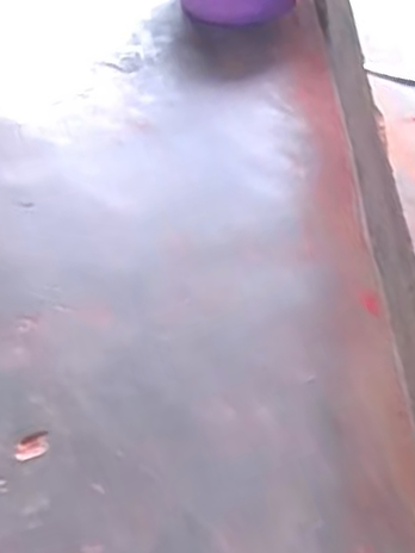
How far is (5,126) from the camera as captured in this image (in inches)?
52.91

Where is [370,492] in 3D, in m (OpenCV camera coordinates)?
(0.178, 0.236, 0.925)

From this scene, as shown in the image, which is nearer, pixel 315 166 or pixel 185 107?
pixel 315 166

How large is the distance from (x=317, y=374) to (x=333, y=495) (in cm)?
14.4

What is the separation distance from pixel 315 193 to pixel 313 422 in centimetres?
35.8

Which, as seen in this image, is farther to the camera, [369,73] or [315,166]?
[315,166]

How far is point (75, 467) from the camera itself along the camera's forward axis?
95.6cm

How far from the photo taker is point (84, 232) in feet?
3.84

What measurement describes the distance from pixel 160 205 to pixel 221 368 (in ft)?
1.02

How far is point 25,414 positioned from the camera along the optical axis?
39.19 inches

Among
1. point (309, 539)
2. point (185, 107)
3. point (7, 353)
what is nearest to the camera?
point (309, 539)

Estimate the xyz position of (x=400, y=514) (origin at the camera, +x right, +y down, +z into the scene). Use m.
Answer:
(0.207, 0.255, 0.909)

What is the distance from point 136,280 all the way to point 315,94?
44.5 centimetres

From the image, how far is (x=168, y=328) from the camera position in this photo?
1.06 m

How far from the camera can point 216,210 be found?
1203 mm

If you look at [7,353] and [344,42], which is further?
[344,42]

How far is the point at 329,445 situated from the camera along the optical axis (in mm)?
956

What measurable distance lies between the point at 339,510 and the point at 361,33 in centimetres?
61.9

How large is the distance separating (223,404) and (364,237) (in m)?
0.31

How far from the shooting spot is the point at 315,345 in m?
1.02

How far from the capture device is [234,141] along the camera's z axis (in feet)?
4.26

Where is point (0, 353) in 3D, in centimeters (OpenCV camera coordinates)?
(-25.4, 9.4, 107.3)

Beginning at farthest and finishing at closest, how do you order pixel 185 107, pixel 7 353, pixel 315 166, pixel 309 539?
pixel 185 107
pixel 315 166
pixel 7 353
pixel 309 539
